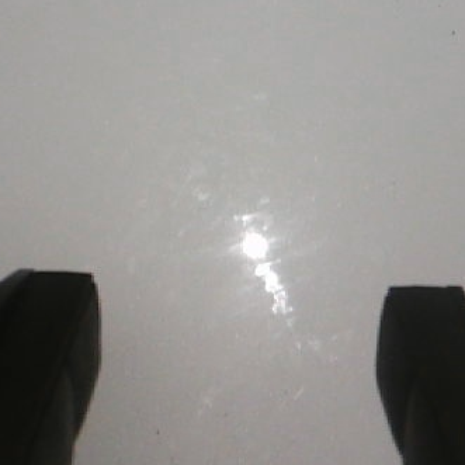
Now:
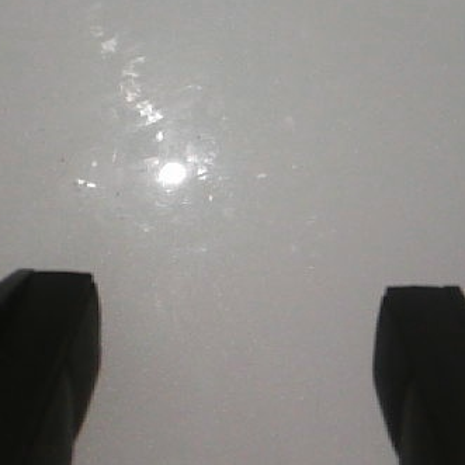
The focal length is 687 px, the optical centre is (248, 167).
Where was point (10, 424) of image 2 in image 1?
on the gripper
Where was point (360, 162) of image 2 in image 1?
hidden
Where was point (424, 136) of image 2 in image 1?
out of view
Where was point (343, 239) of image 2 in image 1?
out of view
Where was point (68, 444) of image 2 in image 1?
on the gripper
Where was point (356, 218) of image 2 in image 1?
out of view
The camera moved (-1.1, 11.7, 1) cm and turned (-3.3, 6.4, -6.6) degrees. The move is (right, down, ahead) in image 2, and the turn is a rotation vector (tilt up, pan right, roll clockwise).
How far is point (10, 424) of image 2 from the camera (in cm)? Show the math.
Same point in image 1: it moves with the camera, so can't triangulate
Estimated depth ≈ 7.7 cm
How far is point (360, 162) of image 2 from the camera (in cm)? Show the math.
Same point in image 1: hidden, so can't triangulate
Estimated depth ≈ 36.9 cm
